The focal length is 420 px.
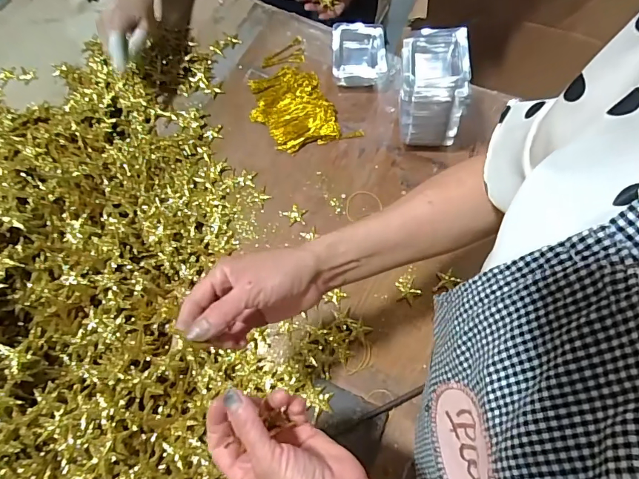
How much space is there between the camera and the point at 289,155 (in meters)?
0.644

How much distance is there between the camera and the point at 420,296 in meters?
0.563

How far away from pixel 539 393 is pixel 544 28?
4.007 feet

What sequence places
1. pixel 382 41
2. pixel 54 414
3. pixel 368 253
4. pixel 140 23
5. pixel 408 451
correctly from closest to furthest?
pixel 368 253, pixel 54 414, pixel 408 451, pixel 140 23, pixel 382 41

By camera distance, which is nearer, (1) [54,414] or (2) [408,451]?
(1) [54,414]

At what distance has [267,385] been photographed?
1.699 feet

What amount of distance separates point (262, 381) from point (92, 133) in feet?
1.444

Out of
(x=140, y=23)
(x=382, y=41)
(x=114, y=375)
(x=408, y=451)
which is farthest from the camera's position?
(x=382, y=41)

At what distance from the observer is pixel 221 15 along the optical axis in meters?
0.749

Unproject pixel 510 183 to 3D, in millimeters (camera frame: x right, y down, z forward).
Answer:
(145, -43, 318)

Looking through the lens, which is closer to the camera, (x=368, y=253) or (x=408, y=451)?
(x=368, y=253)

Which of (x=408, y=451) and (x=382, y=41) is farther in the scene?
(x=382, y=41)

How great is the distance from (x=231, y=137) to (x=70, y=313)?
33.9cm

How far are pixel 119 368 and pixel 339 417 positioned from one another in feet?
0.839

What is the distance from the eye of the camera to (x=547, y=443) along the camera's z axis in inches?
7.45

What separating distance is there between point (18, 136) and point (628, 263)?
2.404 feet

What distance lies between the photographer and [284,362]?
531 millimetres

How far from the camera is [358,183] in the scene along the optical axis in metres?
0.626

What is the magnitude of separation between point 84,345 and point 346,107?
49.3 cm

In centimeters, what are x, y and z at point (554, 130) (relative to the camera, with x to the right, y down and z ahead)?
(15.4, -7.2, 27.4)

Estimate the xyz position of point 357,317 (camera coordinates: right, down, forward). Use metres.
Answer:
(0.051, 0.104, 0.555)

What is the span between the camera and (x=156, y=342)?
1.617 ft

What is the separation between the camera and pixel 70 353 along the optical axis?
1.470 ft
